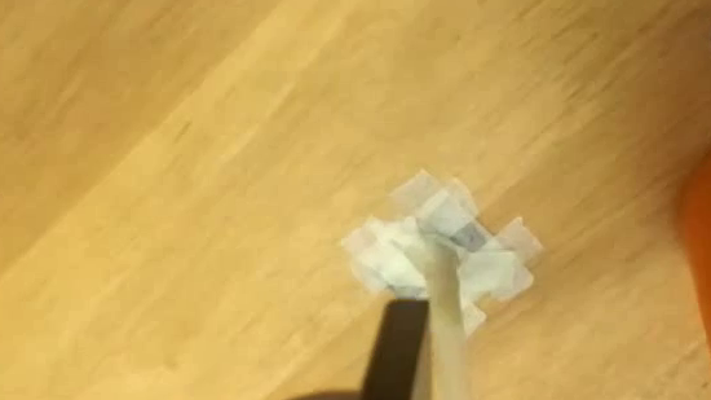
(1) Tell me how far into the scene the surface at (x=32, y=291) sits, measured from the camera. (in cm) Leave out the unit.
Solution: 28.2
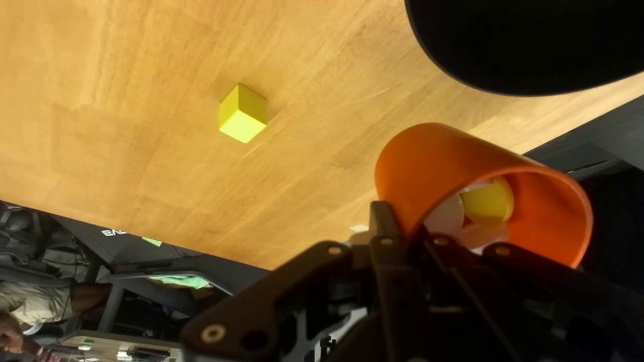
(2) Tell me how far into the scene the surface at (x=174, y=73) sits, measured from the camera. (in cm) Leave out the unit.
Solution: 30.8
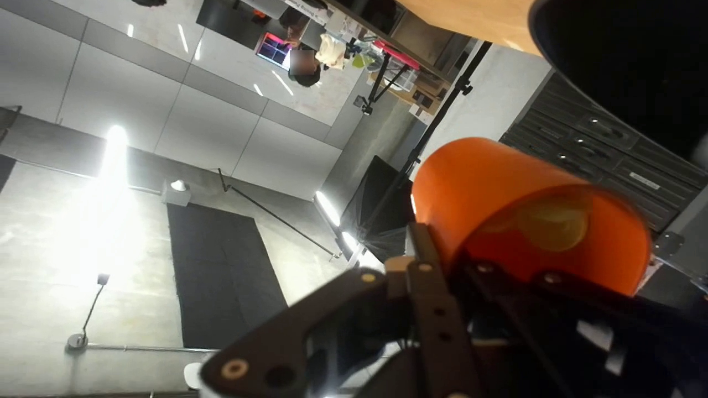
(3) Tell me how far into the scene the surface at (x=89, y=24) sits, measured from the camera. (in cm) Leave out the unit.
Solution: 409.8
